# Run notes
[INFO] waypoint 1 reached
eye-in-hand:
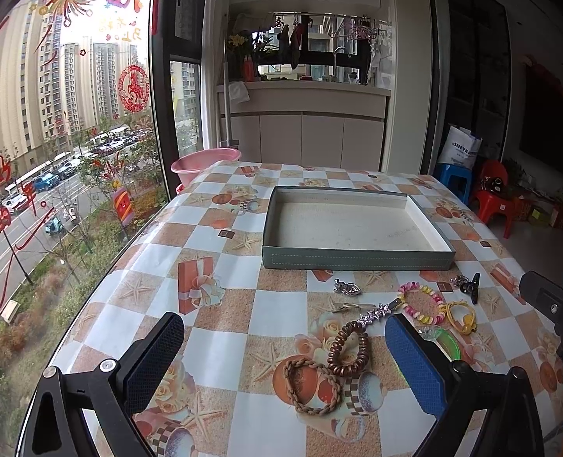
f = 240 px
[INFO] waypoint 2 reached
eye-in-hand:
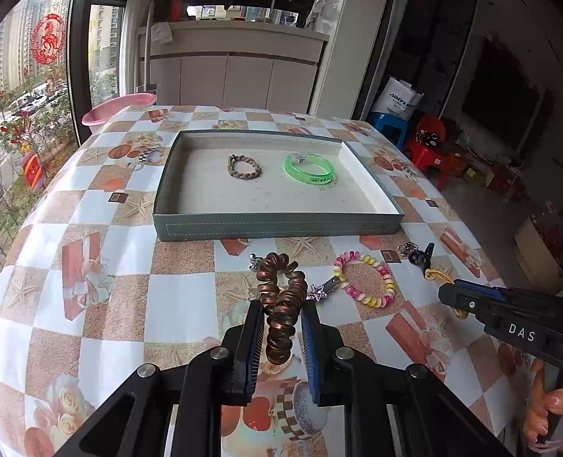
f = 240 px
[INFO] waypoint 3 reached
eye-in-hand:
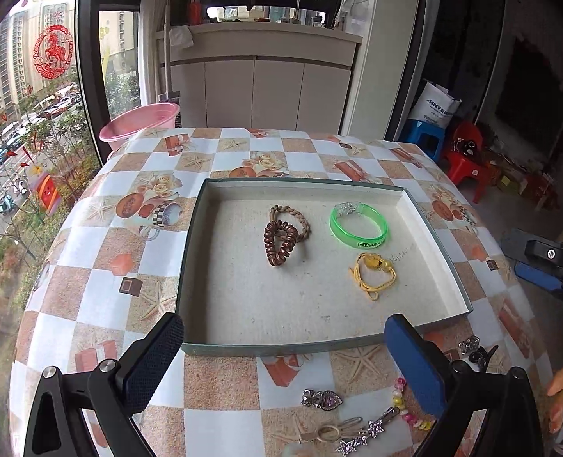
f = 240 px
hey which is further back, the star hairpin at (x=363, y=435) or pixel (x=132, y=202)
pixel (x=132, y=202)

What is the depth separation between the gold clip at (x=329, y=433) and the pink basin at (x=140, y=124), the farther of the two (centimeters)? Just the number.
84.0

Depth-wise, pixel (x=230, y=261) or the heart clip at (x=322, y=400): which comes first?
heart clip at (x=322, y=400)

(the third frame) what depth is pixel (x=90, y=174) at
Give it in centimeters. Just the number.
87.8

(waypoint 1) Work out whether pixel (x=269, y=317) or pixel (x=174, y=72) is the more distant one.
pixel (x=174, y=72)

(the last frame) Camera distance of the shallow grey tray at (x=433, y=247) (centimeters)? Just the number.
26.4

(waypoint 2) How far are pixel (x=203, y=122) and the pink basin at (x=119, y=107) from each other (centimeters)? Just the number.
93.7

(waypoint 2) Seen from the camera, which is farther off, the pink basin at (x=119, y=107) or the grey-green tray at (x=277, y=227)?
pink basin

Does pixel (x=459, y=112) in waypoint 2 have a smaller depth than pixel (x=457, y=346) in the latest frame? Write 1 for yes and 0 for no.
0

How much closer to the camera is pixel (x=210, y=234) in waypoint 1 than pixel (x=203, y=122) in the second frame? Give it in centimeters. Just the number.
7.7

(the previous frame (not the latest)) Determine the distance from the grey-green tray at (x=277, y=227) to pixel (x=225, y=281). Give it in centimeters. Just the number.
7.8

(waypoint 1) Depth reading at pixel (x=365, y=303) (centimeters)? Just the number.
26.6

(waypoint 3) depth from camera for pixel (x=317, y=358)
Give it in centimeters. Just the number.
18.4

